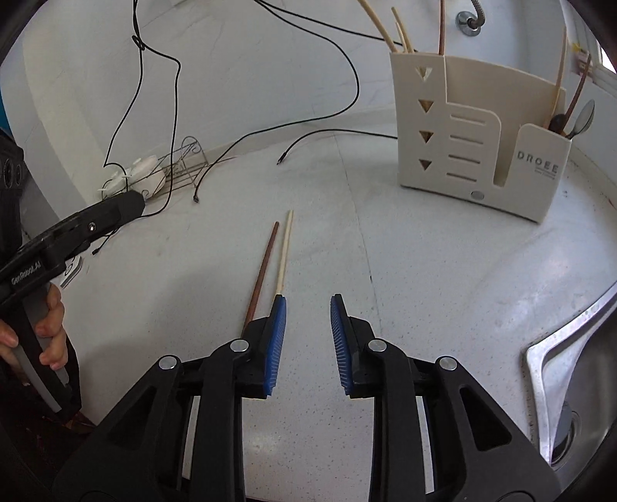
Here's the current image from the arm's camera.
Q1. how much deeper in the frame is the spot at (245, 260) than the spot at (319, 292)
1. 18.1 cm
2. 2.7 cm
3. 5.1 cm
4. 9.6 cm
A1. 3

Q2. Judging from the image, how far is the spot at (245, 260) from the holder at (474, 139)?
1. 216.1 cm
2. 110.0 cm
3. 28.5 cm
4. 56.0 cm
A2. 3

Q3. Which is further off, the holder at (474, 139) or the spot at (270, 53)?
1. the spot at (270, 53)
2. the holder at (474, 139)
A3. 1

Q4. What's the range from the camera to the spot at (182, 95)?
1. 183.3 cm
2. 38.8 cm
3. 84.3 cm
A4. 2

